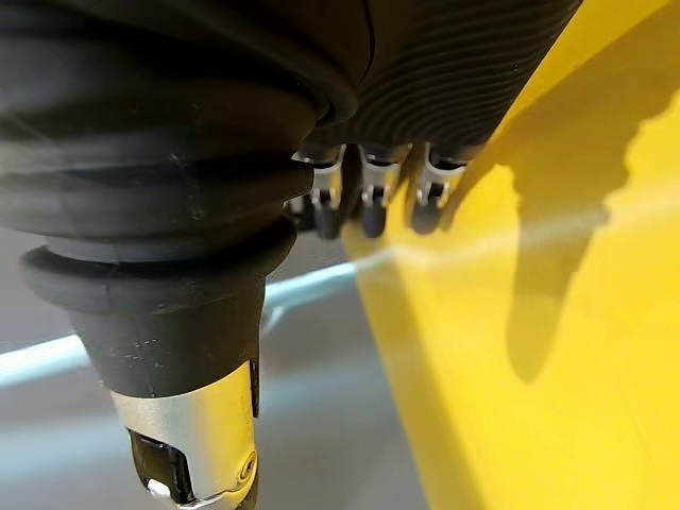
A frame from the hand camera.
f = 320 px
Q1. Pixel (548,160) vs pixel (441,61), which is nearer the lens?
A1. Pixel (441,61)

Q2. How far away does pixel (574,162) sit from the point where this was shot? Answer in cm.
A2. ~10 centimetres

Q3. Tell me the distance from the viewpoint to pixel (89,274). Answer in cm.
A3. ~5 centimetres

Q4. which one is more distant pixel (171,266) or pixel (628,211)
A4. Pixel (628,211)

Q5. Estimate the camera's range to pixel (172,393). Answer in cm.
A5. ~7 centimetres

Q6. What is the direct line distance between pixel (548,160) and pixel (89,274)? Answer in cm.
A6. ~13 centimetres

